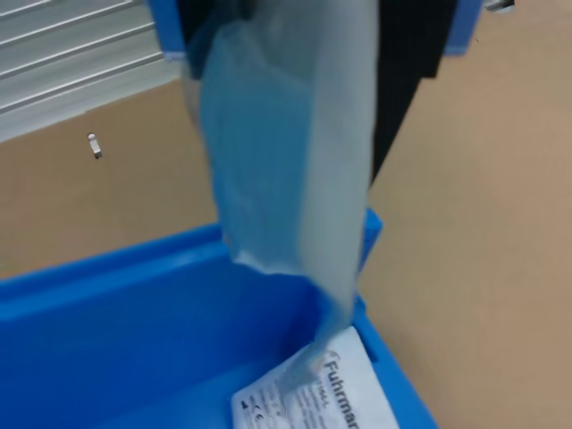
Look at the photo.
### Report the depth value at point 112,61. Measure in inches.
around 18.4 inches

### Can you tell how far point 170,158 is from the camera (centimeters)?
around 40.4 centimeters

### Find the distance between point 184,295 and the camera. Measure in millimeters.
around 218 millimeters

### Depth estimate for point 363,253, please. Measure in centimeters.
around 25.3 centimeters

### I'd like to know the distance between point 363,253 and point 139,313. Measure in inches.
around 4.0 inches

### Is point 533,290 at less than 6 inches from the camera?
no

